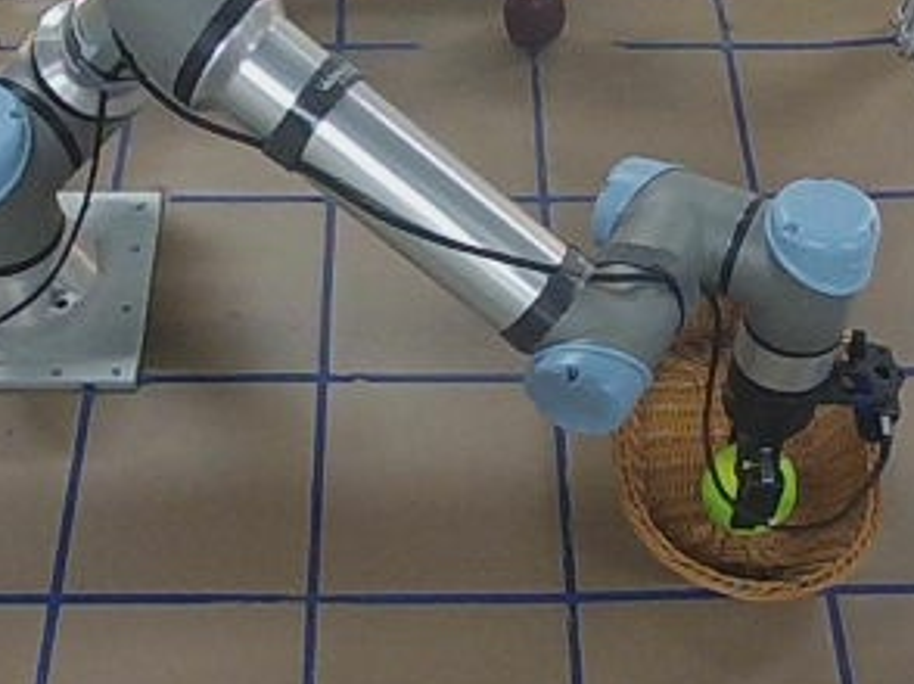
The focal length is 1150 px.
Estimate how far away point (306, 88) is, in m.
0.721
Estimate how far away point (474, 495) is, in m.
1.116
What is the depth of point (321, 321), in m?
1.220
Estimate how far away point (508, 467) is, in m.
1.130
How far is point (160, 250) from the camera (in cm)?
126.1
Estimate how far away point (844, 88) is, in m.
1.386
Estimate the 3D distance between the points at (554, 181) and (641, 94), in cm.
18.1
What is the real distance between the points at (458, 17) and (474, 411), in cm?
58.2
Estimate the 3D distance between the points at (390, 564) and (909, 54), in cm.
90.7
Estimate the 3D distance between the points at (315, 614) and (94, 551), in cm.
22.2
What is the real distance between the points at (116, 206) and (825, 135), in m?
0.822
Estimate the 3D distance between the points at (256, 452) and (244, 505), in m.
0.059
